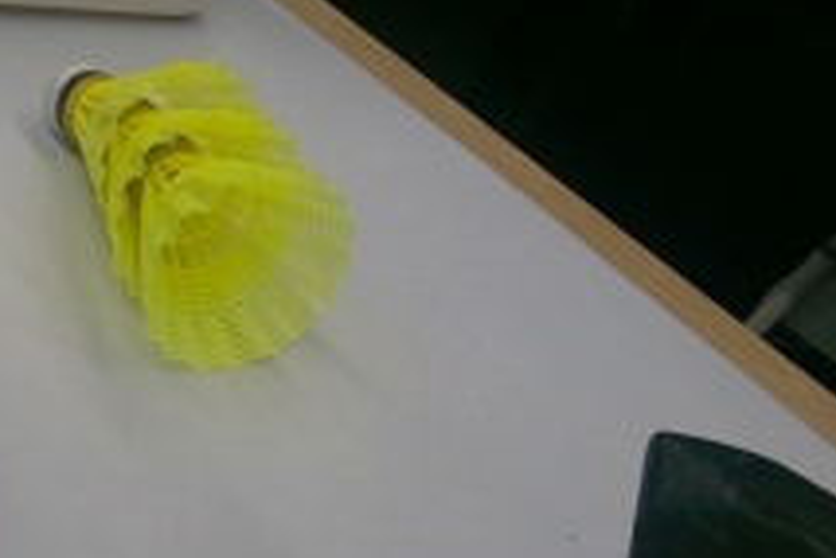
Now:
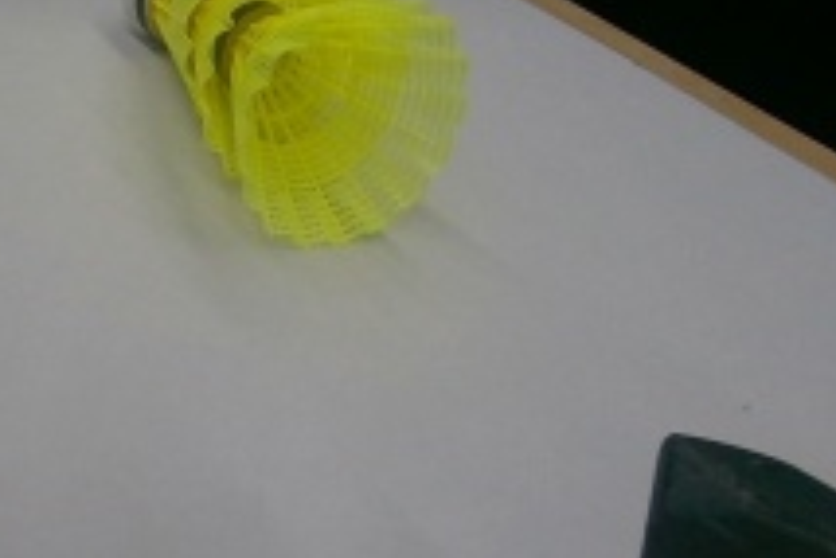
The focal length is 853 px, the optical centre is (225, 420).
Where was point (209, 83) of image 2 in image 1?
[120, 218]
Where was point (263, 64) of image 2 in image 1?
[171, 217]
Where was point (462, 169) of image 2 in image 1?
[348, 290]
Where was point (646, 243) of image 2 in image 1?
[502, 370]
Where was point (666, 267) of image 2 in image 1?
[517, 394]
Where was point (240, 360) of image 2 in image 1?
[134, 485]
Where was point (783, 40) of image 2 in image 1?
[650, 128]
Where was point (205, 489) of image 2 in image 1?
out of view
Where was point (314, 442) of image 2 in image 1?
out of view
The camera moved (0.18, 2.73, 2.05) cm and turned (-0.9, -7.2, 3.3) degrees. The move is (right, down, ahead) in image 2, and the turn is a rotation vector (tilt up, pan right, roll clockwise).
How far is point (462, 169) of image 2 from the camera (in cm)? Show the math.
Match in image 1: (348, 290)
Lens distortion: small
Corrected for the turn = (348, 290) rotated by (0.9, 7.2, -3.3) degrees = (452, 262)
Disparity in y = 262 − 169 = 93 px
Pixels from centre = 262 − 420 = -158 px
Depth = (focal length × move down − pixels from centre × move ahead) / disparity = (853 × 2.73 − (-158) × 2.05) / 93 = (2328.69 − (-323.9)) / 93 = 2652.59 / 93 = 28.5 cm
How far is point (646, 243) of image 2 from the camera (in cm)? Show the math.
Match in image 1: (502, 370)
Lens distortion: small
Corrected for the turn = (502, 370) rotated by (0.9, 7.2, -3.3) degrees = (623, 334)
Disparity in y = 334 − 243 = 91 px
Pixels from centre = 334 − 420 = -86 px
Depth = (focal length × move down − pixels from centre × move ahead) / disparity = (853 × 2.73 − (-86) × 2.05) / 91 = (2328.69 − (-176.3)) / 91 = 2504.99 / 91 = 27.5 cm
